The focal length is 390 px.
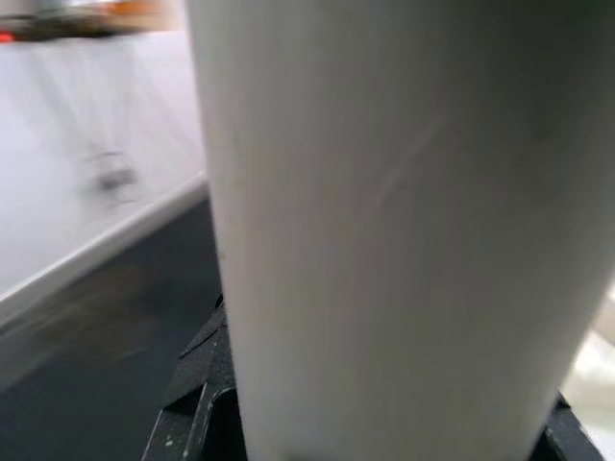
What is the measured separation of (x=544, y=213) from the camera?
4.7cm

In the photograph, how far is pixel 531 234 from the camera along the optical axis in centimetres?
4.8

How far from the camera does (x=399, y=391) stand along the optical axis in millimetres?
58

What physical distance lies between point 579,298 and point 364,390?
3.4 centimetres

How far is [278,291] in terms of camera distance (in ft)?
0.19

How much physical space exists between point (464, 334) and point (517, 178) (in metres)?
0.02

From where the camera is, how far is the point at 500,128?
0.142 feet

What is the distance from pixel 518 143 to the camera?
0.143ft

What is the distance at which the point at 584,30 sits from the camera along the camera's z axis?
0.130ft

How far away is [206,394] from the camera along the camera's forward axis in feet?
0.20

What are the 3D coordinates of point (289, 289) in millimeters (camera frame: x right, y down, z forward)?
(-3, 9, 56)

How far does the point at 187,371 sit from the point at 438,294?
0.147 ft

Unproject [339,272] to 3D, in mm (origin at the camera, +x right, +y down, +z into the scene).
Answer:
(4, 6, 52)

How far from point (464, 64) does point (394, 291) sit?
2.8cm

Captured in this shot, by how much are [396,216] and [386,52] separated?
1.9cm

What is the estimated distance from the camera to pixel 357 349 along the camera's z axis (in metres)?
0.06

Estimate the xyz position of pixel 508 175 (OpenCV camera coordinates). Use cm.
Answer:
(2.3, -0.6, 4.5)
